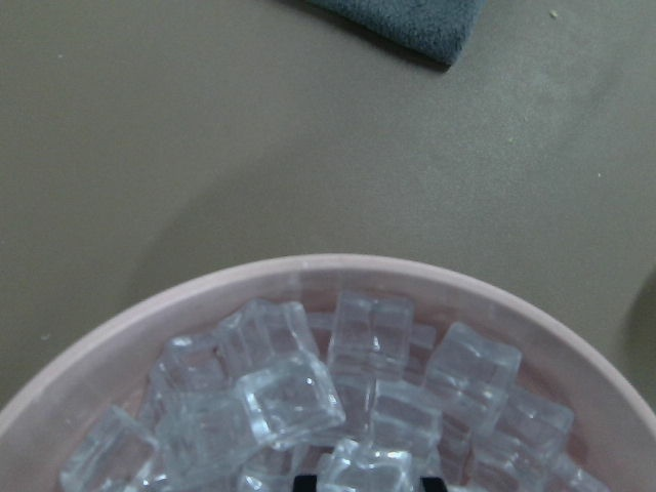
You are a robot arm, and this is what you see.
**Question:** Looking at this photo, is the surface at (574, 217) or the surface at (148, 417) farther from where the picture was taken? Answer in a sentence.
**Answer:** That's the surface at (574, 217).

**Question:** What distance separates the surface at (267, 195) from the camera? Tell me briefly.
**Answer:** Depth: 0.216 m.

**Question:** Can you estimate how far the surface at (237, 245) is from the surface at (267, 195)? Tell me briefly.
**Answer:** Roughly 0.027 m.

